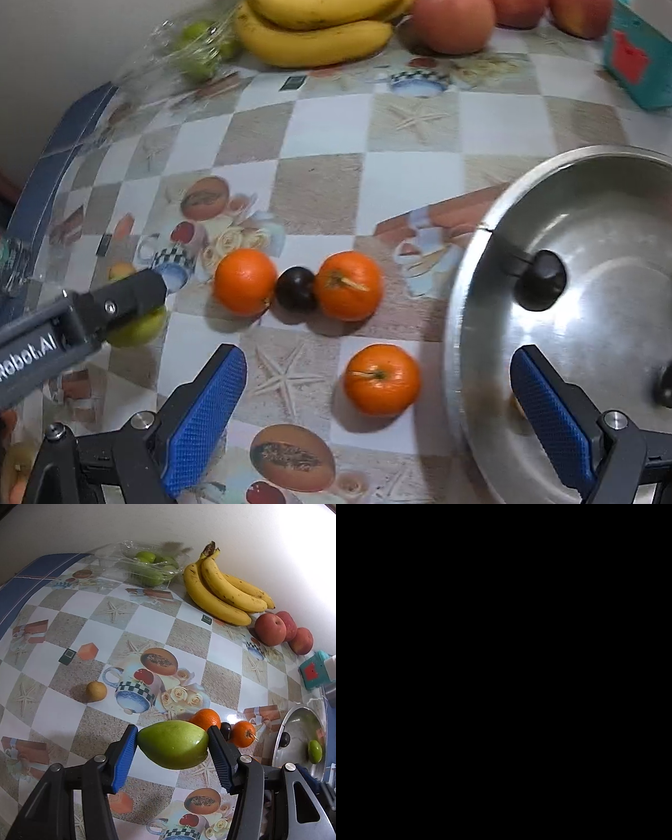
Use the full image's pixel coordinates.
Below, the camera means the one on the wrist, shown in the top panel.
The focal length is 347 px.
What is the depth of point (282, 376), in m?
0.19
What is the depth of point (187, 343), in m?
0.21
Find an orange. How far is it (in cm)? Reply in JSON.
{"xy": [382, 380], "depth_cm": 15.3}
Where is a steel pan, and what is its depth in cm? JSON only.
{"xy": [490, 226], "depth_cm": 16.6}
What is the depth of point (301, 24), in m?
0.26
